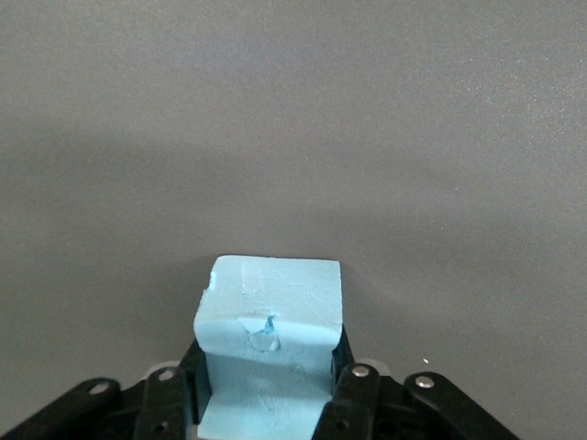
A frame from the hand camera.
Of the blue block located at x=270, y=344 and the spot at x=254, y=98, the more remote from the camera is the spot at x=254, y=98.
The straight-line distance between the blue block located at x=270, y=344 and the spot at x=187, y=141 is 10.2 cm.
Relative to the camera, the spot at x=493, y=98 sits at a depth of 15.7 cm.
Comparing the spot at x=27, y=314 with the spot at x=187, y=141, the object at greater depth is the spot at x=27, y=314.
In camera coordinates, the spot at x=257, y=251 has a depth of 18.2 cm.
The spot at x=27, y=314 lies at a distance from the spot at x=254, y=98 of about 17.5 cm.
